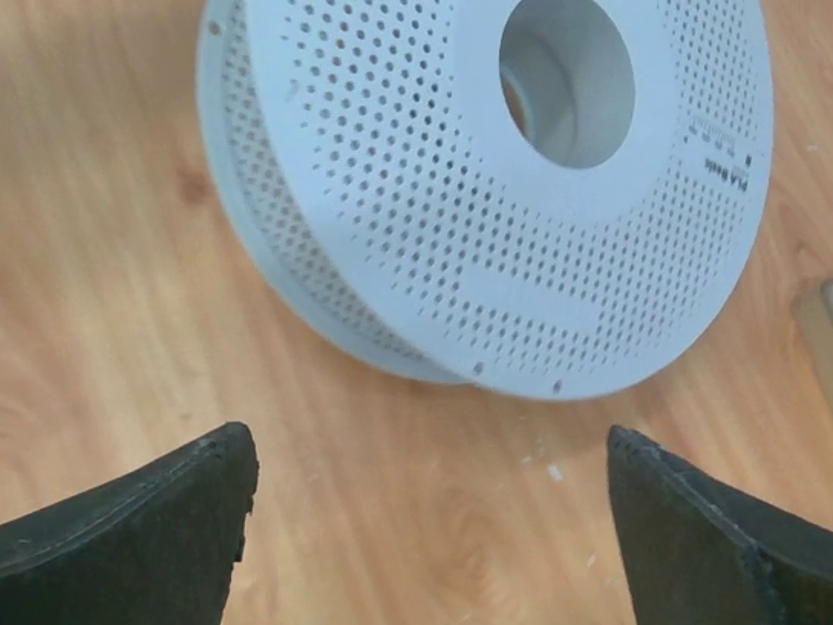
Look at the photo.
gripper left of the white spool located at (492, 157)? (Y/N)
Y.
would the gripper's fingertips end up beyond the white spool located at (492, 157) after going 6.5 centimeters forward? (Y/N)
N.
